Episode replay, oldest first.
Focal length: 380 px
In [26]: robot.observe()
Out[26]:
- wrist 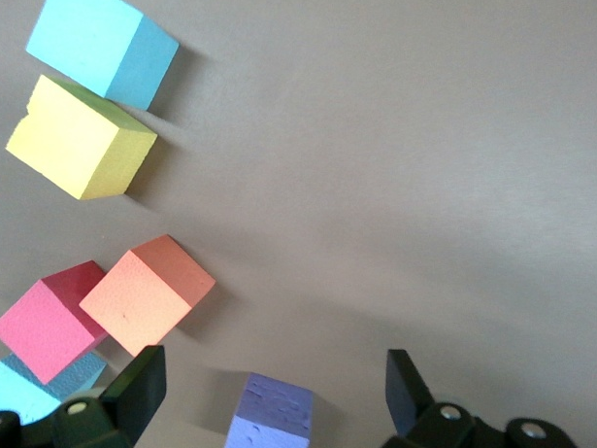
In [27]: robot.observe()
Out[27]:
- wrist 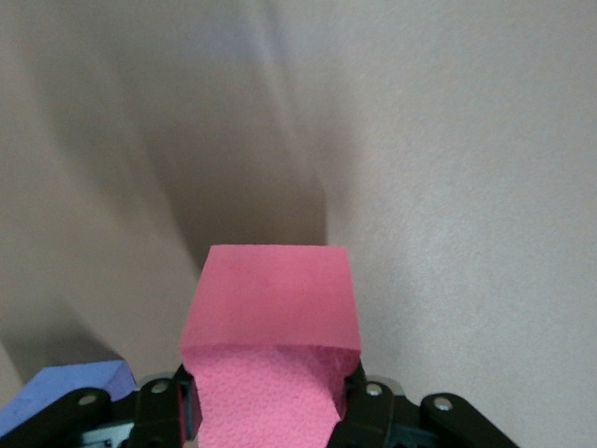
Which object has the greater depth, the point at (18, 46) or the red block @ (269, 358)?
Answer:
The point at (18, 46)
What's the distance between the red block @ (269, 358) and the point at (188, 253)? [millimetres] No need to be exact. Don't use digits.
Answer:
Ninety-nine millimetres
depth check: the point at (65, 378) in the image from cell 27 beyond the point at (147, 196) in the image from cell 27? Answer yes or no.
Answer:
Yes
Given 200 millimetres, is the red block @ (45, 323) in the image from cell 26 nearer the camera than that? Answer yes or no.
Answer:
No
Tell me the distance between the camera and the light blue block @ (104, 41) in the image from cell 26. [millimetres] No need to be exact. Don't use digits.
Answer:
Two hundred forty millimetres
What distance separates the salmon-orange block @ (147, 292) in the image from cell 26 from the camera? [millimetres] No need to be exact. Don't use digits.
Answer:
Two hundred sixty-five millimetres
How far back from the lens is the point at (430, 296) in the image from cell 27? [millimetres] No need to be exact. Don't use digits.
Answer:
Two hundred millimetres
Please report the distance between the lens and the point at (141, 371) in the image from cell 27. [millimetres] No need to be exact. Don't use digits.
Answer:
Two hundred thirty-eight millimetres
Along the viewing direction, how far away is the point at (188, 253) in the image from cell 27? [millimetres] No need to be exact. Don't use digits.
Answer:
Two hundred four millimetres
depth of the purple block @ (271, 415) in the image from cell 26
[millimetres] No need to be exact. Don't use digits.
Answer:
Two hundred ninety-two millimetres
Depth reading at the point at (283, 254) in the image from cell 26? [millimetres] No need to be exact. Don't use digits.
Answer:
Three hundred sixteen millimetres
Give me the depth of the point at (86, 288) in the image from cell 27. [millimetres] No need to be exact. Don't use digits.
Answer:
Two hundred eighteen millimetres
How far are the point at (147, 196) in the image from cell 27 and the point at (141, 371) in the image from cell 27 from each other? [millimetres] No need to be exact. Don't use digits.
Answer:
One hundred nineteen millimetres
